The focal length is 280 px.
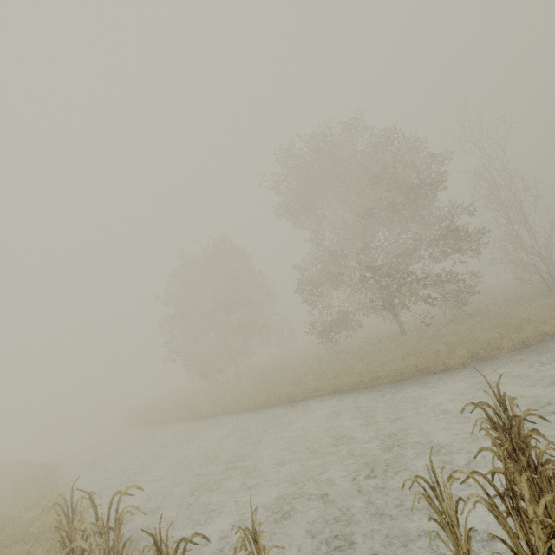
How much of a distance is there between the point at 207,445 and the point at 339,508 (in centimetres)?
835

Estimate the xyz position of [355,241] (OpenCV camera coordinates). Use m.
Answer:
(6.86, -3.14, 24.25)

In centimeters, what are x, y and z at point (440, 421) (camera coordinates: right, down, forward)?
(448, 396, 760)

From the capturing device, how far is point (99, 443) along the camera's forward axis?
68.3 ft

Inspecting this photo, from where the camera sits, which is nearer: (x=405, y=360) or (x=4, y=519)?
(x=4, y=519)

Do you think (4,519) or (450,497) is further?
(4,519)

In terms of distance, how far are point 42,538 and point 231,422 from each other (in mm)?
7956

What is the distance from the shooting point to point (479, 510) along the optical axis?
4461mm

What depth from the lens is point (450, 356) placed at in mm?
11828

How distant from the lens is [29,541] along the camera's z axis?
25.0 feet

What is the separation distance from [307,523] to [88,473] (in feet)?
45.8

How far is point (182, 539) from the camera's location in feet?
11.3

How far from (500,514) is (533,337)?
1176 cm

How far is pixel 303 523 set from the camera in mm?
5441

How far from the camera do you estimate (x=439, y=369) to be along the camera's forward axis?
11258 millimetres

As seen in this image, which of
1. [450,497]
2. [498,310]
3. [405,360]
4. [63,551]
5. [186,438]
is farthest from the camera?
[498,310]

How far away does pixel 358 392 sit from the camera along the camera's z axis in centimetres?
1223

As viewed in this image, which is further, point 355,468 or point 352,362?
point 352,362

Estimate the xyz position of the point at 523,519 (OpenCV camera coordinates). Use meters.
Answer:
(2.48, 2.45, 2.80)

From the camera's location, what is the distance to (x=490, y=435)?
3.81 m

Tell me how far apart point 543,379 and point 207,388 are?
83.8 feet

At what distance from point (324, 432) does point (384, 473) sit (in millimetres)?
3467

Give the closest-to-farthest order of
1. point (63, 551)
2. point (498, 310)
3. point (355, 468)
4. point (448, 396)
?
point (63, 551), point (355, 468), point (448, 396), point (498, 310)
